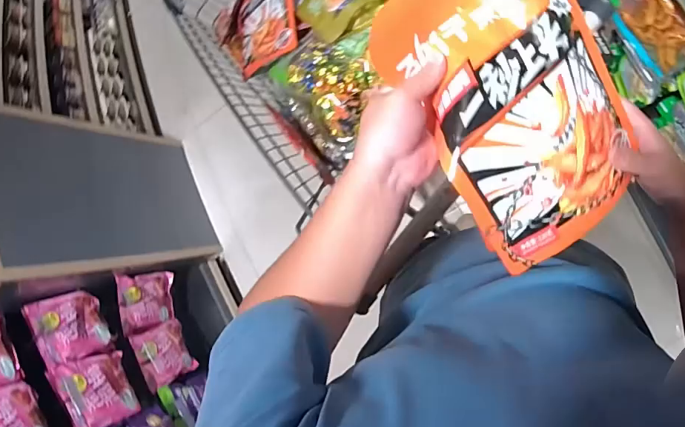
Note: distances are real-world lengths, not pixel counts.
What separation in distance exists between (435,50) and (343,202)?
0.486ft

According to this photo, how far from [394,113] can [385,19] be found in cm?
7.9

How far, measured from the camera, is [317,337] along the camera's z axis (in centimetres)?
35.9

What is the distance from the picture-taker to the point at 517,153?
346mm

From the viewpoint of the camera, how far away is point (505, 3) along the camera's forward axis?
33.7 centimetres

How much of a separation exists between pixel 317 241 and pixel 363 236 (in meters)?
0.039

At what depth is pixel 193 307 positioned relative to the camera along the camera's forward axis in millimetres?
1867

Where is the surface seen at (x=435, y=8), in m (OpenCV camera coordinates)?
(0.073, -0.174, 0.355)

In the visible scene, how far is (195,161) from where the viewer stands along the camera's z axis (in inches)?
81.92

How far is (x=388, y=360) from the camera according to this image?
1.023 feet

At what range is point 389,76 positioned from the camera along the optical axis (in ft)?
1.208

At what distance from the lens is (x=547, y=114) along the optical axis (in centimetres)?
34.3

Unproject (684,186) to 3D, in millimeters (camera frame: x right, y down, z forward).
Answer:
(335, -20, 360)

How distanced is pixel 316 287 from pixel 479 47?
0.788ft

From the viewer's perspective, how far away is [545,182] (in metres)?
0.354

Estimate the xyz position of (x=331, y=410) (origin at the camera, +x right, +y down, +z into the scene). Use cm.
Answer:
(-1.3, 11.8, 25.8)
